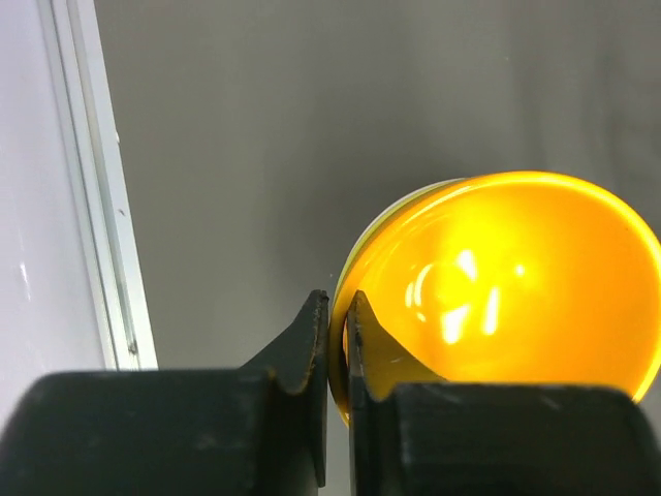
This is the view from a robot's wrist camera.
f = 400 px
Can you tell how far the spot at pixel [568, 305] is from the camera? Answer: ~151 millimetres
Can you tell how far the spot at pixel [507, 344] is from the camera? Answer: ~164 millimetres
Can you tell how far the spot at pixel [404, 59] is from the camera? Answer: ~219 millimetres
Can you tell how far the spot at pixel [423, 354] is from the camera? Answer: ~167 millimetres
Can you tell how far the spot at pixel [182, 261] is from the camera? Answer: ~255 millimetres
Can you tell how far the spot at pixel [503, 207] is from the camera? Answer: ~144 millimetres
